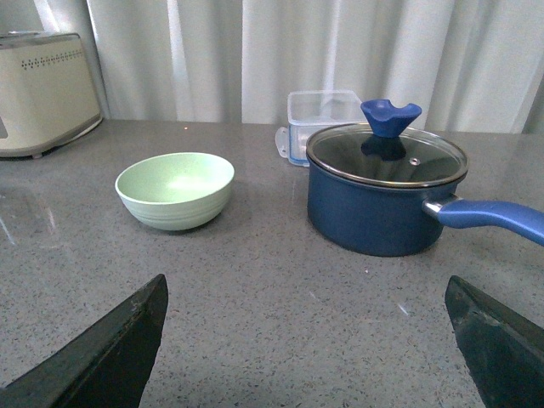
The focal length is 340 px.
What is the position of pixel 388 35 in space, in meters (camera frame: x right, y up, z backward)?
(0.225, 0.334, -0.648)

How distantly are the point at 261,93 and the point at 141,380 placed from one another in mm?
684

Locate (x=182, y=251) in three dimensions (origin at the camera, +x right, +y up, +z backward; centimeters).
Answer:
(-9.5, -4.5, -35.6)

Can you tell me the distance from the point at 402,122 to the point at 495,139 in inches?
18.60

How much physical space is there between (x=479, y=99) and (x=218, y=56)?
1.754ft

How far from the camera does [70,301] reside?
29.5 cm

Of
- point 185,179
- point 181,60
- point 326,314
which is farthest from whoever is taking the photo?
point 181,60

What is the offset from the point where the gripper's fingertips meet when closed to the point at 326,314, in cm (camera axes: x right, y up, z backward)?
(3.8, -6.6, -18.2)

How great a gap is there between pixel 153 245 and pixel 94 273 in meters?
0.063

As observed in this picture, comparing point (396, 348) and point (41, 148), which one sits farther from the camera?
point (41, 148)

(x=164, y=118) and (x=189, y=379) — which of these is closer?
(x=189, y=379)

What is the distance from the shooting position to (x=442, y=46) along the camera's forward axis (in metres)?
0.627

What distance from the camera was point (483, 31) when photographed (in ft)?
2.031

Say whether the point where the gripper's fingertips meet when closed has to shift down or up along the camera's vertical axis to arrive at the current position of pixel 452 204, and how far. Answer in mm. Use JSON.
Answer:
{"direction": "up", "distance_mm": 26}

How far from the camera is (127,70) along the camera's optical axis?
2.298 ft

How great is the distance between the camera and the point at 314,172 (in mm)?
354

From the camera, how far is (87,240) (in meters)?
0.371

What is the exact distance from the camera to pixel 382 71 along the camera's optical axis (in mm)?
683

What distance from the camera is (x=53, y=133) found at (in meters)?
0.582

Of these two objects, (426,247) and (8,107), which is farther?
(8,107)

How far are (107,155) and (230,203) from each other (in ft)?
0.950

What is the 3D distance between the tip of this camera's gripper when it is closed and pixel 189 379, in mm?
175

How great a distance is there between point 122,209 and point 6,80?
290 millimetres

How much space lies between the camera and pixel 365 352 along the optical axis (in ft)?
0.824

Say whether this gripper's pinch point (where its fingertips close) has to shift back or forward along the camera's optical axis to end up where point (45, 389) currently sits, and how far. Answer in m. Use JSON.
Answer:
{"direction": "back", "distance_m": 0.041}

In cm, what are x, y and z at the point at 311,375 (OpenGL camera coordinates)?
(2.7, -11.7, -23.5)

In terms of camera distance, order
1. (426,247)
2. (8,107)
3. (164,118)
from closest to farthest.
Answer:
(426,247) < (8,107) < (164,118)
